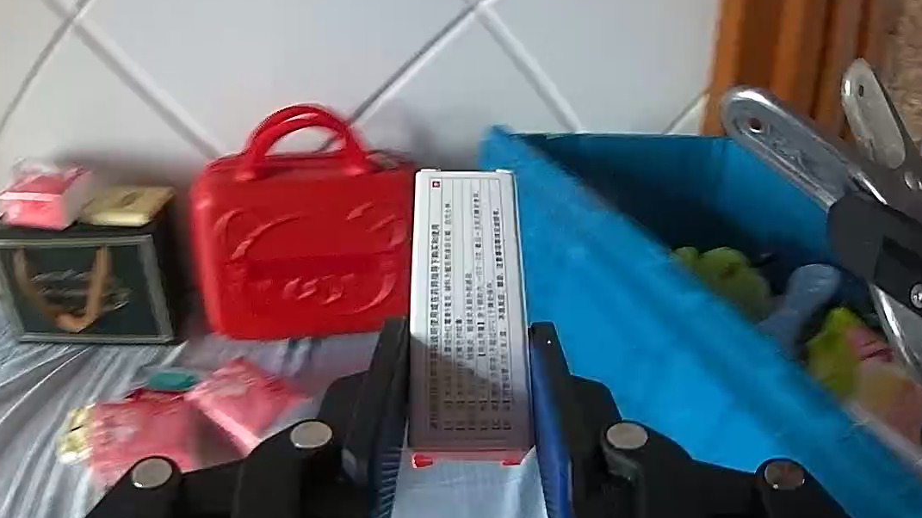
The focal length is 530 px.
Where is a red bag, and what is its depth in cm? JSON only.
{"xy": [300, 242], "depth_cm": 60.1}
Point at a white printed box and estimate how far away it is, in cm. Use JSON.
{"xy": [467, 381], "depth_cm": 10.3}
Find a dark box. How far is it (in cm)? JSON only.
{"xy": [46, 273], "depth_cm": 51.9}
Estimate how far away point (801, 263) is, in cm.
57.9
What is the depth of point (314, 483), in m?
0.069
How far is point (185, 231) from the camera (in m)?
0.718
